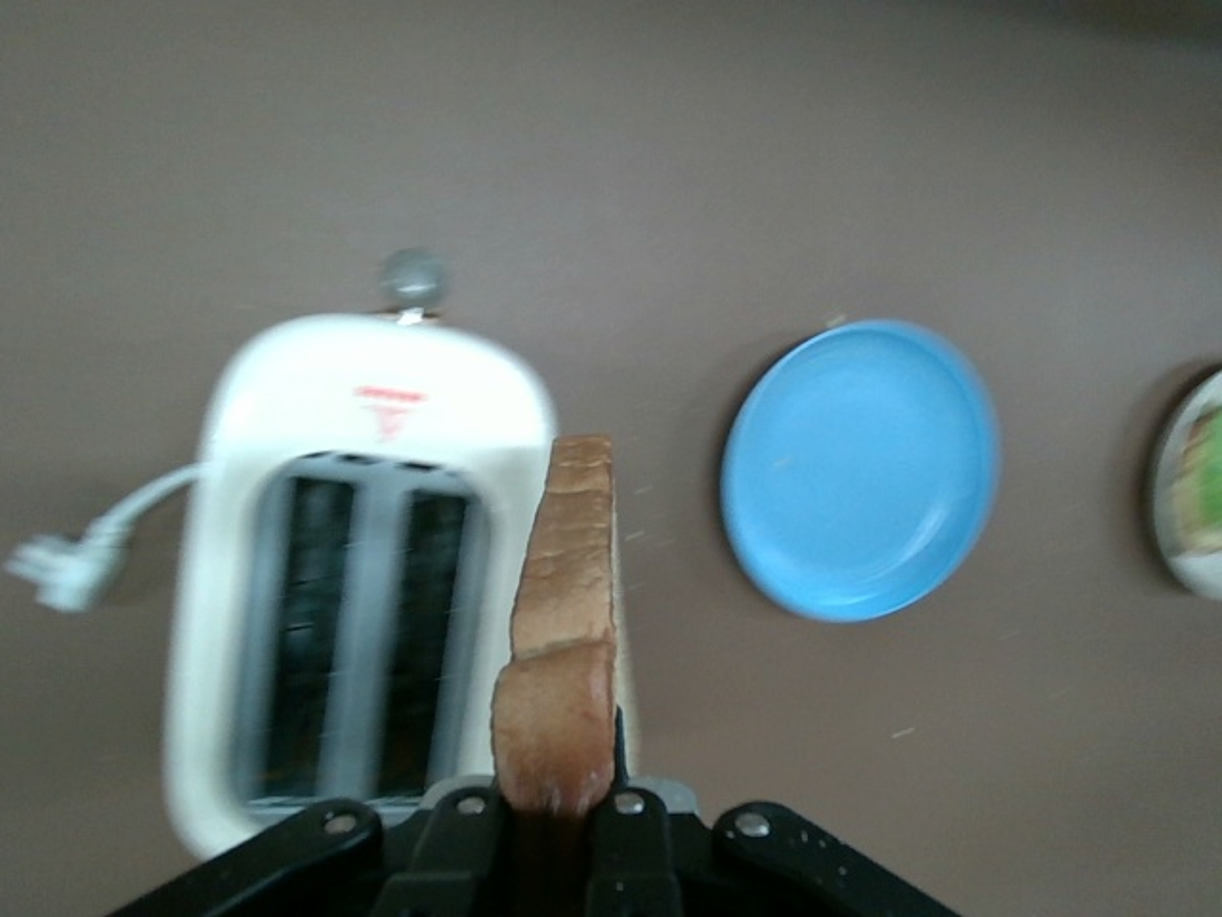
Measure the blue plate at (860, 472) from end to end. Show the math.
Actual span ≈ 19.9 cm
Opposite edges: (860, 323), (860, 619)
Span in pixels = 619 - 323 = 296 px
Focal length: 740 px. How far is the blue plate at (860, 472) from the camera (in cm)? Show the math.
Depth = focal length × actual span / span in pixels = 740 × 19.9 / 296 = 49.7 cm
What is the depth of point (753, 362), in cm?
47.8
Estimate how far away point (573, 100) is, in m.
0.425
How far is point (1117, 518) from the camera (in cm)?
58.3
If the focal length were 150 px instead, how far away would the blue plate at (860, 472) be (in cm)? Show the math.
Depth = focal length × actual span / span in pixels = 150 × 19.9 / 296 = 10.1 cm
